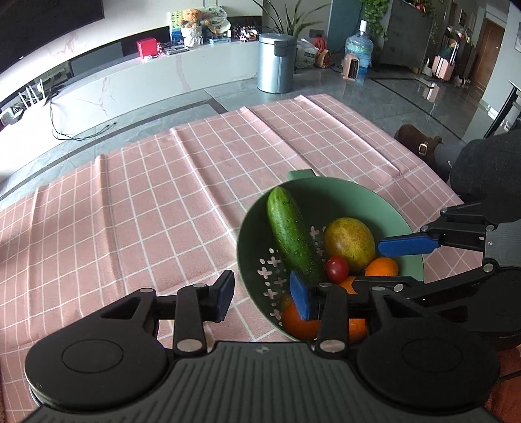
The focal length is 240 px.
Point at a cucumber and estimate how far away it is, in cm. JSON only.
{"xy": [290, 229], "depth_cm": 24.0}
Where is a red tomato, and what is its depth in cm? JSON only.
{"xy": [337, 267], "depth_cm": 24.3}
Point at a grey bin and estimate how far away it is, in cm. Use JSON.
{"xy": [277, 49], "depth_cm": 122.2}
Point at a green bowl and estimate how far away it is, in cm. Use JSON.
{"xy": [322, 198], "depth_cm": 29.5}
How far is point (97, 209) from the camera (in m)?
0.337
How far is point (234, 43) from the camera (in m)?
1.378
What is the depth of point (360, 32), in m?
1.703
